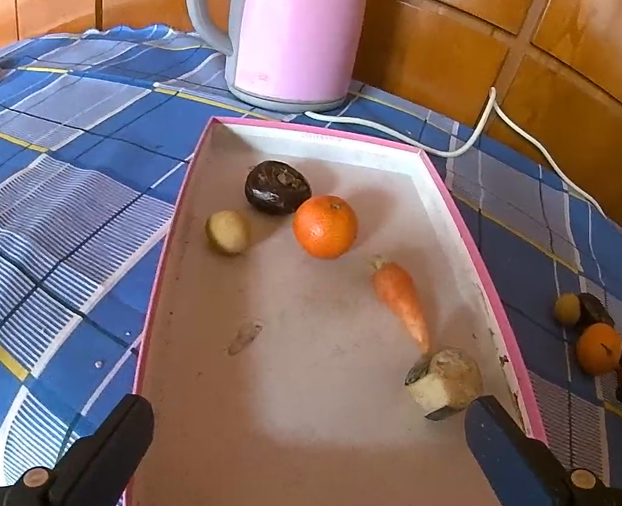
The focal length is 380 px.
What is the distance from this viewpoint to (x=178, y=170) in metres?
0.276

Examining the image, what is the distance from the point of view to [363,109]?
0.421 meters

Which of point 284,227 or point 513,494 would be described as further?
point 284,227

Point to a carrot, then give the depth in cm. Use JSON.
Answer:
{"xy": [401, 302], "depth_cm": 20.5}

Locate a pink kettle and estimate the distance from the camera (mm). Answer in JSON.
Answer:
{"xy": [293, 2], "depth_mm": 298}

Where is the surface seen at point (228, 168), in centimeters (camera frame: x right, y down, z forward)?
(-6.3, -6.6, 27.9)

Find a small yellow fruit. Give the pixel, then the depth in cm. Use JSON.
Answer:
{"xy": [227, 231], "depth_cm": 20.6}

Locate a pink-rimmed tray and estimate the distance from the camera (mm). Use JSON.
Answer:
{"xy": [463, 241], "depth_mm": 238}

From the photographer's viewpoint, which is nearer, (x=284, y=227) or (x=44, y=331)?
(x=44, y=331)

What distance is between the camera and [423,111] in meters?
0.461

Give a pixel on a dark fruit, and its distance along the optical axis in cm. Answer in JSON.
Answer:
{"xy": [278, 185], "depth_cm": 24.2}

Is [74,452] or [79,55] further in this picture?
[79,55]

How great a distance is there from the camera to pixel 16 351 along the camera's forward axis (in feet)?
0.477

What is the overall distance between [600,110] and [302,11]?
42.3 cm

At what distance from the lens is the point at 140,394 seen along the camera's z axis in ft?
0.416

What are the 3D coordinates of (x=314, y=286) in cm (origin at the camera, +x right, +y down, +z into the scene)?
(0.2, 1.9, 21.5)

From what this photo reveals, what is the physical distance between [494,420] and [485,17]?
0.507 metres

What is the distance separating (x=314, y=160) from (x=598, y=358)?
0.276 metres

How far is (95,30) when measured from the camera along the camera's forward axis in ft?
1.888

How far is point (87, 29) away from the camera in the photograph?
587 mm

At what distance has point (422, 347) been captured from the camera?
0.196 metres

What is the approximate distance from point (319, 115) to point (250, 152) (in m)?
0.111
